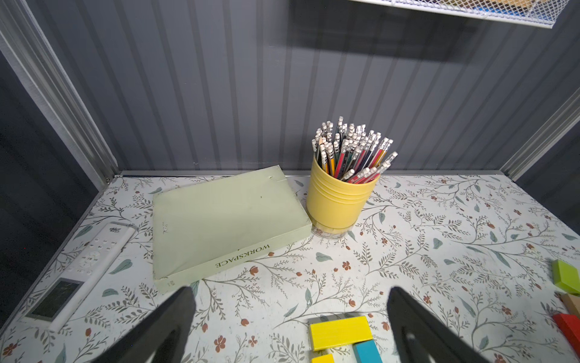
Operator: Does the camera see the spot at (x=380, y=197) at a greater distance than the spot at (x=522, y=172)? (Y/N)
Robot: N
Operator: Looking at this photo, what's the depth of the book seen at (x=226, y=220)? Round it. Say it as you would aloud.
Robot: thirty-eight centimetres
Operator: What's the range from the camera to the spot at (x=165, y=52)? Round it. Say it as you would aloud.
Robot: thirty-eight centimetres
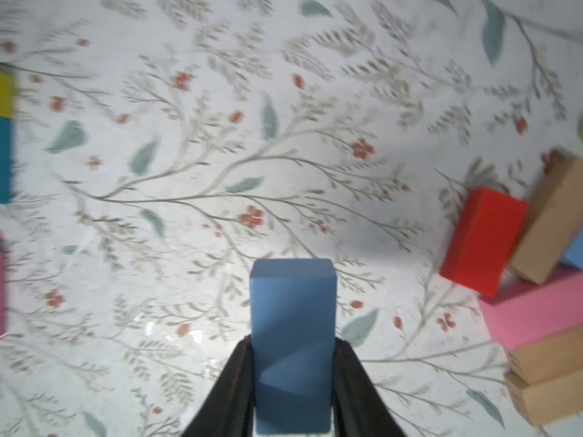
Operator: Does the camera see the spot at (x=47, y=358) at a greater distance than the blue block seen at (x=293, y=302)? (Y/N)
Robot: Y
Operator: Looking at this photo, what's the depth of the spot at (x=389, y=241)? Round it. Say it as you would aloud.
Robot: seventeen centimetres
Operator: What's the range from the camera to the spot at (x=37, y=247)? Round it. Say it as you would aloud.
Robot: nineteen centimetres
